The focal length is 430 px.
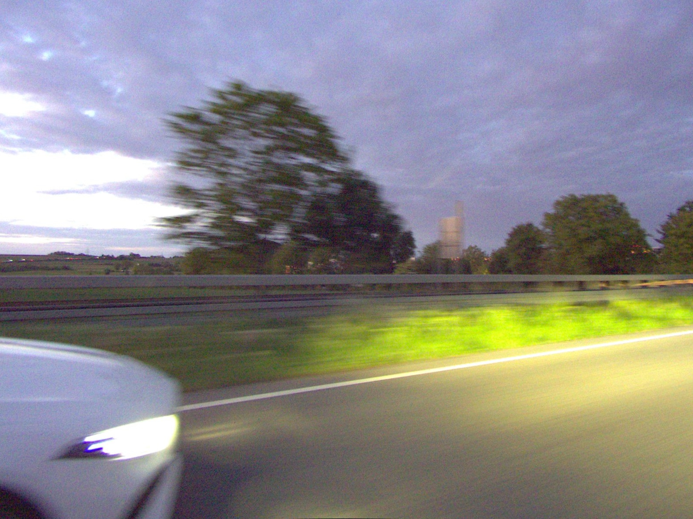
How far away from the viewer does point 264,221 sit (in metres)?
21.8

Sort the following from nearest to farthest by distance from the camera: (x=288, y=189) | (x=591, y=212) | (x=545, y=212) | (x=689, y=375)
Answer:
1. (x=689, y=375)
2. (x=288, y=189)
3. (x=591, y=212)
4. (x=545, y=212)

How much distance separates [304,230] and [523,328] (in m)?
15.9

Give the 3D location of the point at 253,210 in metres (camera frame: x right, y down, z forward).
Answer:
(-4.60, -2.32, 21.06)

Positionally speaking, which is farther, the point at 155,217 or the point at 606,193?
the point at 606,193

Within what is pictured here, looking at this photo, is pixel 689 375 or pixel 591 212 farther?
pixel 591 212

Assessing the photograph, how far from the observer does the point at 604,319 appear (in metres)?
9.91

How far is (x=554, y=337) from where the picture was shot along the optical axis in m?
8.24

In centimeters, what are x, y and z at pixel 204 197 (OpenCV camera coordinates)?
(-669, -281, 2003)

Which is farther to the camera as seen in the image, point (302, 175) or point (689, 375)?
point (302, 175)

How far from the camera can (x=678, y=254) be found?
44.1m

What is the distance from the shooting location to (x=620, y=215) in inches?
2004

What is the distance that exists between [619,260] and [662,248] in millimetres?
4061

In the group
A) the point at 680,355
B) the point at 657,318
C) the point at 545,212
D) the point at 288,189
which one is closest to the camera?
the point at 680,355

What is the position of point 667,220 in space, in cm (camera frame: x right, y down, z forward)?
(3535, -410, 4698)

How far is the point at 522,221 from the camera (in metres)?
56.3

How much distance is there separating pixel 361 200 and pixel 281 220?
485 cm

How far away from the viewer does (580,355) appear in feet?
22.6

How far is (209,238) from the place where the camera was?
20542 mm

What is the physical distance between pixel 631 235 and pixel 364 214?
119ft

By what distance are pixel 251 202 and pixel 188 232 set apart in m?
3.34

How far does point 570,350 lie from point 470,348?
1.80 meters

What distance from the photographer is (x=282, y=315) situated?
8058 mm
